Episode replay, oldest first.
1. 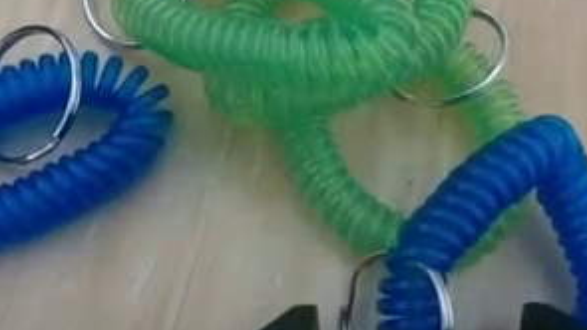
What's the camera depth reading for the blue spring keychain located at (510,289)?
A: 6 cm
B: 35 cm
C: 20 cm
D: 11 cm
D
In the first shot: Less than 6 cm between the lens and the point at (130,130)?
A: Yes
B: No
B
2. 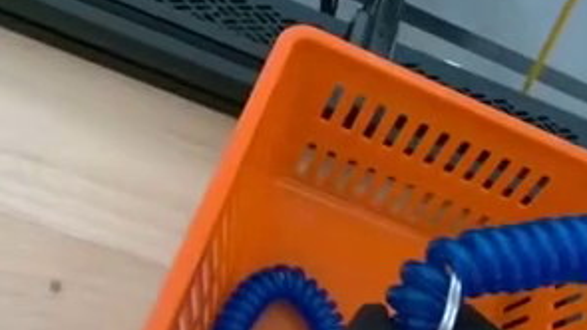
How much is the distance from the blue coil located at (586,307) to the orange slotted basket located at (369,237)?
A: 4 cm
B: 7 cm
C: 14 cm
B
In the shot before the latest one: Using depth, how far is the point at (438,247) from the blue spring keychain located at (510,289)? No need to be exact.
2 cm
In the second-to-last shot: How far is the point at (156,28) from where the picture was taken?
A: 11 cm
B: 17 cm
A
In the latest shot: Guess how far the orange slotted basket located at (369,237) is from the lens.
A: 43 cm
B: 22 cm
B
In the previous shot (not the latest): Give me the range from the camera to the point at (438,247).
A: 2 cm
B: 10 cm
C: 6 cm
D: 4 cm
B
